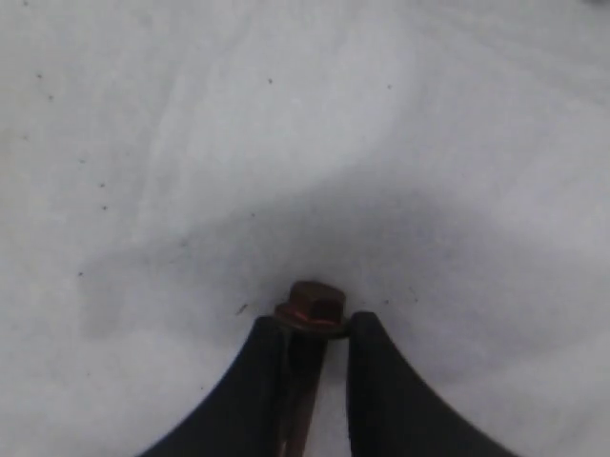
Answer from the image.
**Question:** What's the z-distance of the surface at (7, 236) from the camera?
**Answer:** Around 11.6 centimetres.

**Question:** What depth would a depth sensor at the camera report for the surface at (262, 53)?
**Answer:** Around 11.3 centimetres.

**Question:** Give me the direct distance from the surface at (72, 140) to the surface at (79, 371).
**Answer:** Around 6.4 centimetres.

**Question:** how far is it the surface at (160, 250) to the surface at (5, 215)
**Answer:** Around 3.7 centimetres.

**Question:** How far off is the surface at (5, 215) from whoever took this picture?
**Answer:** Around 11.5 centimetres.

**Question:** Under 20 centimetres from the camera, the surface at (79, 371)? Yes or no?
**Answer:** Yes.

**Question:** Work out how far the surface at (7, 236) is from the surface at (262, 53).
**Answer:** Around 7.8 centimetres.

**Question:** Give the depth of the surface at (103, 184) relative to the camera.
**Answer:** Around 11.6 centimetres.

